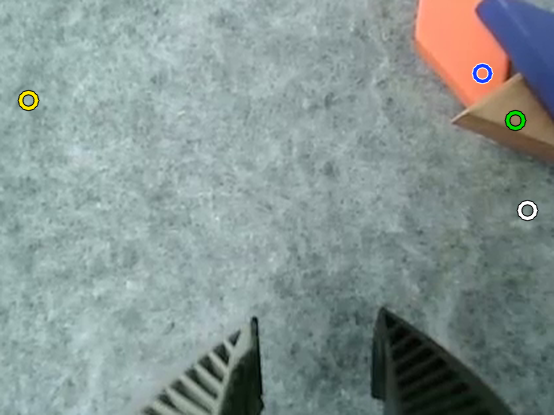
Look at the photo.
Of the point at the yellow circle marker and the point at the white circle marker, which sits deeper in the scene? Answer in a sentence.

The point at the yellow circle marker lies farther out.

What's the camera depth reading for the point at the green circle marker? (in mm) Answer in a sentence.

The camera is 142 millimeters from the point at the green circle marker.

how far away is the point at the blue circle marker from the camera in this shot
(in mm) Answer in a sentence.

I'd estimate 151 millimeters.

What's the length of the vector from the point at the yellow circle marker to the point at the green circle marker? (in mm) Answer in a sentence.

I'd say 127 millimeters.

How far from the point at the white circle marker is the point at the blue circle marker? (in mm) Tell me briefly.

Somewhere around 37 millimeters.

